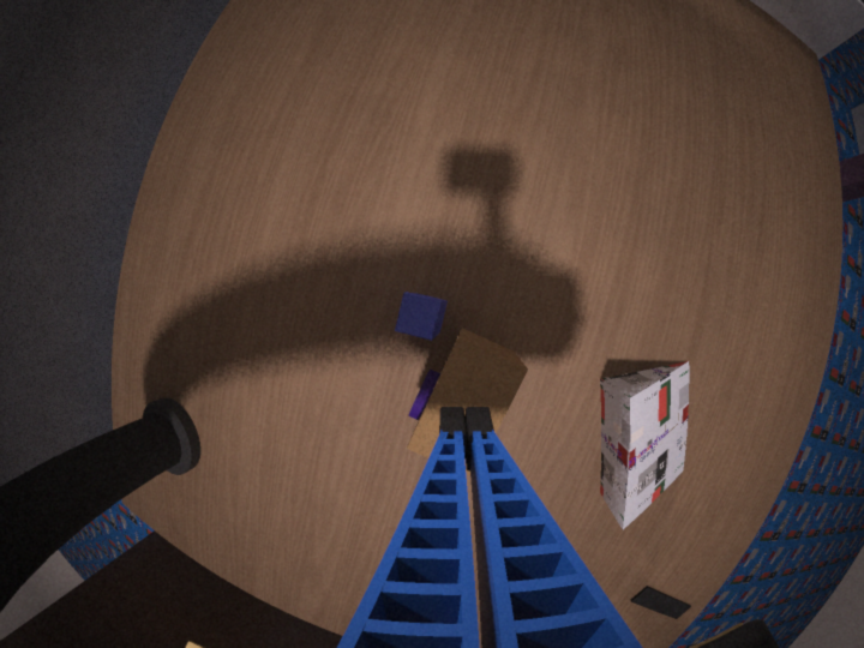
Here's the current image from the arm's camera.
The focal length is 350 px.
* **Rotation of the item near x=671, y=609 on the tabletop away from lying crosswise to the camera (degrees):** 36
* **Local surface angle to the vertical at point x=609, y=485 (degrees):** 0
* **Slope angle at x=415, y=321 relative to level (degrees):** 0
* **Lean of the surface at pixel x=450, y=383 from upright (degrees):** 90
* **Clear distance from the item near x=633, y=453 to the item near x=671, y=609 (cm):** 15.6
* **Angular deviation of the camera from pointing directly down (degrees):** 8
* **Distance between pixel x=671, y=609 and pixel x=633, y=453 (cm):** 31.7
